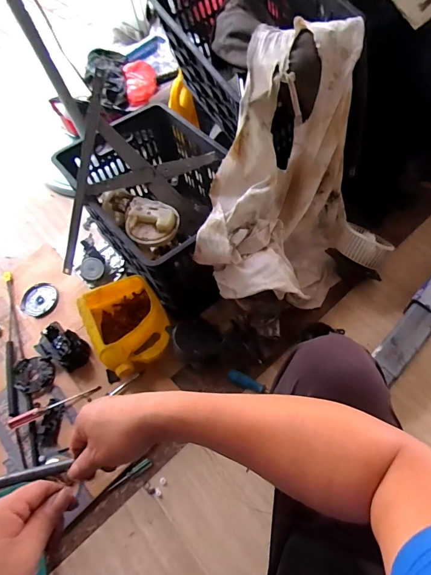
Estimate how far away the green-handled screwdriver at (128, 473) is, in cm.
76.3
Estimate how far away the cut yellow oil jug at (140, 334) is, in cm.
89.4
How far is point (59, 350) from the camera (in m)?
0.862
